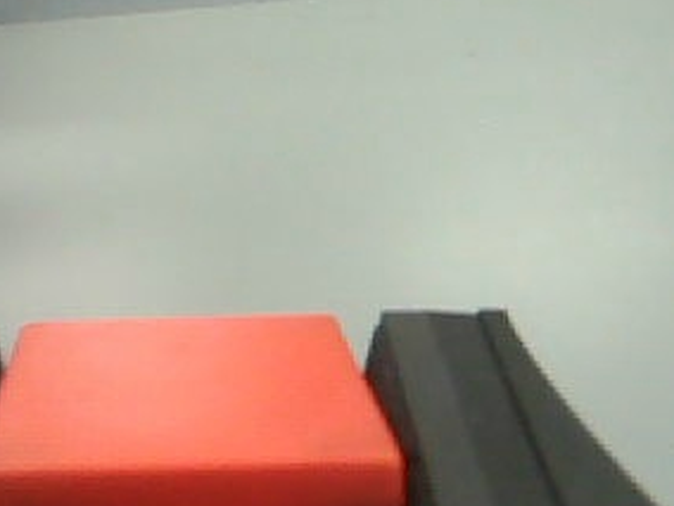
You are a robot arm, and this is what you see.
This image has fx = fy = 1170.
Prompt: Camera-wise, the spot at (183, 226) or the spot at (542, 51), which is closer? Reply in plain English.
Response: The spot at (183, 226) and the spot at (542, 51) differ in depth, and the closer of them is the spot at (183, 226).

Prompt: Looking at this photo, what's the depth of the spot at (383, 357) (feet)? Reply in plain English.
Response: Judging by eye, the spot at (383, 357) is 0.4 feet from the camera.

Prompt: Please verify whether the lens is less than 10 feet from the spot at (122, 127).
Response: yes

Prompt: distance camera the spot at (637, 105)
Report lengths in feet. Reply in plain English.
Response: The range from the camera to the spot at (637, 105) is 5.7 feet.

